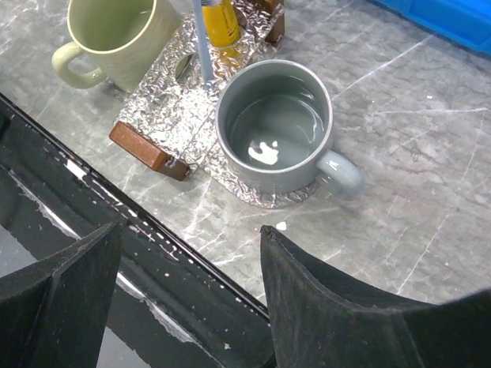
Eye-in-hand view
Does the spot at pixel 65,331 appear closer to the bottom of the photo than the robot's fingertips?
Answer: yes
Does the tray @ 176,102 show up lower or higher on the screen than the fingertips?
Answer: higher
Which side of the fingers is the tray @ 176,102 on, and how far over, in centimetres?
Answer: left by 1.7 cm
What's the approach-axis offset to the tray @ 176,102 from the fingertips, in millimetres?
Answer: approximately 176 mm
